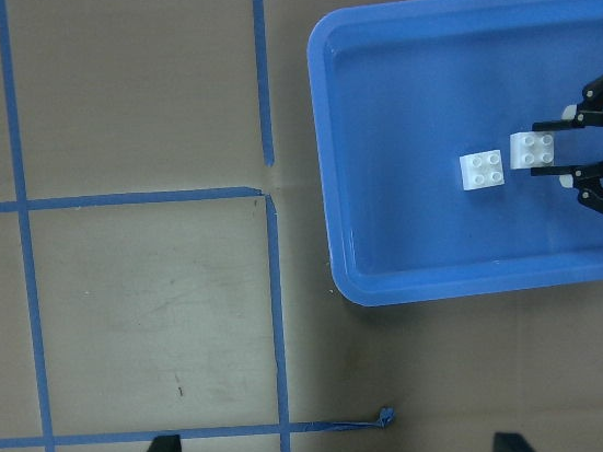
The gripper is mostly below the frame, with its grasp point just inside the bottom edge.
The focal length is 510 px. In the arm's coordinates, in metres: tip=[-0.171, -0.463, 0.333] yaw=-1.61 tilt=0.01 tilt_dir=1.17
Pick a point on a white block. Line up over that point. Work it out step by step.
White block: pixel (480, 167)
Spot straight below the gripper: (315, 279)
Offset right in the picture ≈ 0.153 m
Offset up in the picture ≈ 0.106 m
Picture right, in the arm's axes = (cos(yaw), sin(yaw)) = (cos(-1.61), sin(-1.61)) = (-0.039, -0.999)
Picture up, in the arm's axes = (-sin(yaw), cos(yaw)) = (0.999, -0.039)
Move = offset right × picture right + offset up × picture up = 0.153 × (-0.039, -0.999) + 0.106 × (0.999, -0.039) = (0.100, -0.157) m
Goal = tip + move = (-0.171, -0.463) + (0.100, -0.157) = (-0.071, -0.620) m
Distance to move = √(0.100² + (-0.157)²) = 0.186 m
Lined up already (within 0.02 m)? 0.186 ≥ 0.02, so no
